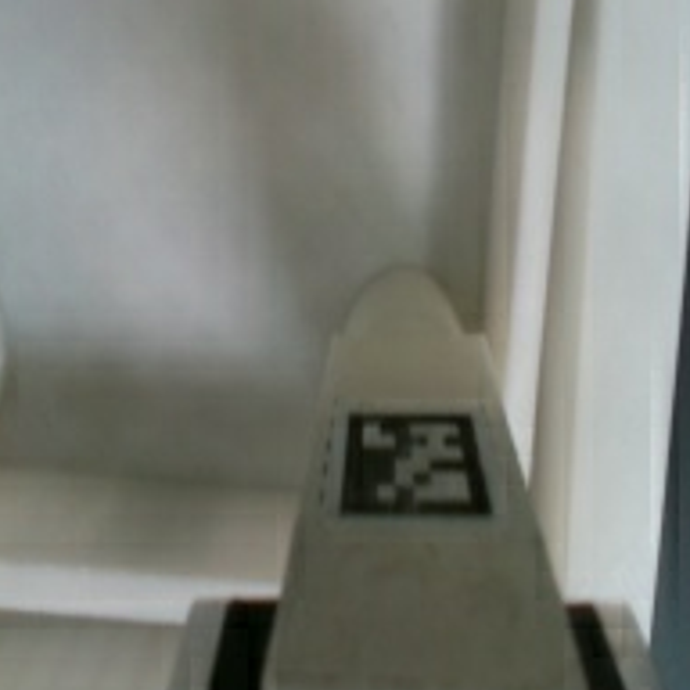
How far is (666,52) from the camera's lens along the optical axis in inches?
4.00

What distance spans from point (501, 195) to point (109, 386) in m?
0.097

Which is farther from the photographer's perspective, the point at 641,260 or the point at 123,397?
the point at 123,397

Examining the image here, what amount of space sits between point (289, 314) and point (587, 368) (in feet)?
0.221

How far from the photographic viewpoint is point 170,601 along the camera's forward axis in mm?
118

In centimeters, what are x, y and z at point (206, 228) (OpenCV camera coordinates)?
(-3.2, -1.5, 13.5)

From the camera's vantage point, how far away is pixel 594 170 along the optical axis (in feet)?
0.347

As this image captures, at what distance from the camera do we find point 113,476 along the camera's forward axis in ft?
0.475

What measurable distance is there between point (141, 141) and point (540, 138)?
8.7cm

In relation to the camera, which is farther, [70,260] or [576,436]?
[70,260]

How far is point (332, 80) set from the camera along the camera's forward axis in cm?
12.8

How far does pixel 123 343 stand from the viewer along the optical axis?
139 mm

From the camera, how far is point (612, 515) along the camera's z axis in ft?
0.386

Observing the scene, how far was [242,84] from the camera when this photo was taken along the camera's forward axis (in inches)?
5.07

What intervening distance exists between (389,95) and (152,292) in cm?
6.2

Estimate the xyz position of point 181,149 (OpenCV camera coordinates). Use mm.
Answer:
(-37, -25, 132)

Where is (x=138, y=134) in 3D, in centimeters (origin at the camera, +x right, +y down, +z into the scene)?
(-4.7, -2.7, 13.1)

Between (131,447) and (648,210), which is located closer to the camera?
(648,210)

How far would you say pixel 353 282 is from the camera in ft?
0.445

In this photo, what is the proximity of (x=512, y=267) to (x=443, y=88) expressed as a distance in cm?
2.8

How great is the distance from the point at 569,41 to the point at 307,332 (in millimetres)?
68
